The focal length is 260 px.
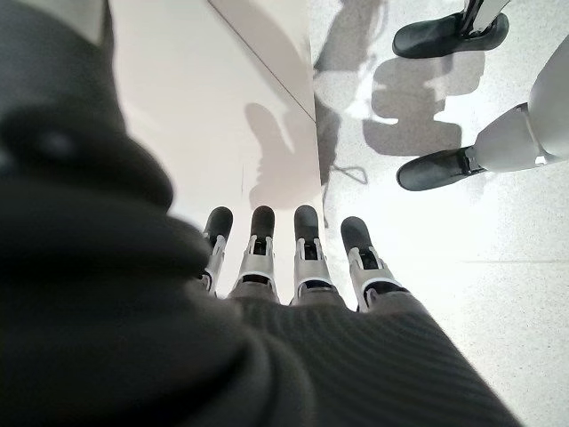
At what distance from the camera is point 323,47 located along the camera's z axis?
1.741 ft

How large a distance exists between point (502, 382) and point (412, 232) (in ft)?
0.991

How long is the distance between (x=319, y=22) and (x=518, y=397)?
0.789 metres

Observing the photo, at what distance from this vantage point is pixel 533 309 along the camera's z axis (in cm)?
43.4

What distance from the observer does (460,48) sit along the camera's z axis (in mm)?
441

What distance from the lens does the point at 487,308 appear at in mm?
460

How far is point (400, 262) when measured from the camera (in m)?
0.506

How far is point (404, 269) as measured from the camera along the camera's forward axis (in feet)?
1.654

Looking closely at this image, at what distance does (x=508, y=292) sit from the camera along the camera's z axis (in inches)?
17.62

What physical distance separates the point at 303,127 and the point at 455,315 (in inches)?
17.16

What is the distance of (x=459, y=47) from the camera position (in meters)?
0.441

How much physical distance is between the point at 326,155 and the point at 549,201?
0.369 m

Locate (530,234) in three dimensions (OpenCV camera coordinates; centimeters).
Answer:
(44.7, 3.1, 42.9)

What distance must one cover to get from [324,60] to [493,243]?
459 millimetres

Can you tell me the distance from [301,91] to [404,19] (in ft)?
0.917

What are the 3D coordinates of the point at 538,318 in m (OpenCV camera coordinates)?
(0.469, 0.173, 0.432)

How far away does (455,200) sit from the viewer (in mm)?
467

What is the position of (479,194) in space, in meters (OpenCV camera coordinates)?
(0.378, -0.037, 0.453)
